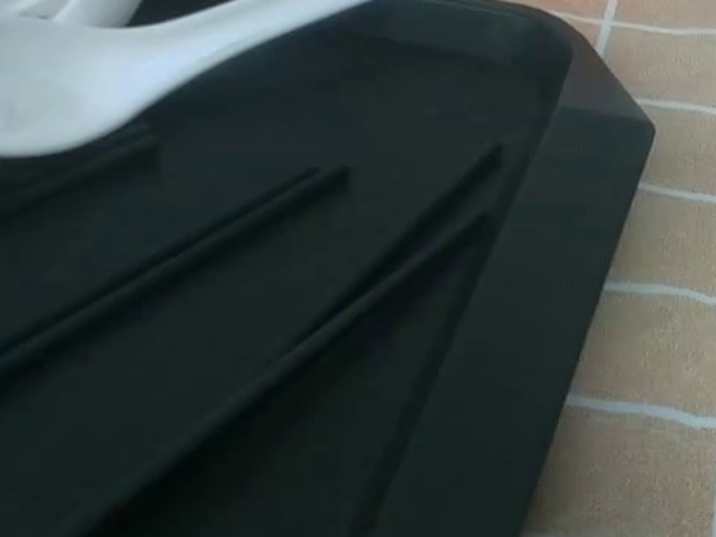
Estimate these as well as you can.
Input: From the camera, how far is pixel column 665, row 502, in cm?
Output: 29.5 cm
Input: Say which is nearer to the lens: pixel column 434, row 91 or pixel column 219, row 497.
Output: pixel column 219, row 497
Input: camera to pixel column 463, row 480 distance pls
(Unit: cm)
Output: 27.1 cm
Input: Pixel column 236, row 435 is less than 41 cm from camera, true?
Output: yep
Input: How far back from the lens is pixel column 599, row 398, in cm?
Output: 32.1 cm
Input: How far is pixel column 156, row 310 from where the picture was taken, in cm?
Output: 34.6 cm
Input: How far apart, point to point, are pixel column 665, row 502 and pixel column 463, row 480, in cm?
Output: 5.2 cm
